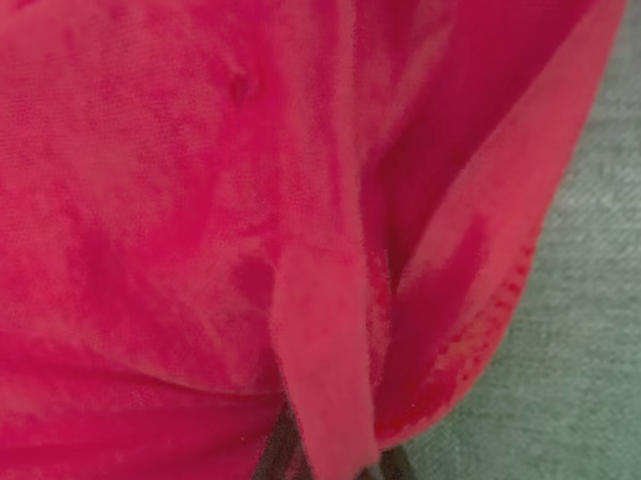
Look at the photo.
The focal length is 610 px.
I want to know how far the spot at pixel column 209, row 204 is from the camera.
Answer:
3.5 in
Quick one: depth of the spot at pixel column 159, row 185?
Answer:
3.6 in
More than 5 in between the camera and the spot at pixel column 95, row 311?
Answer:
no
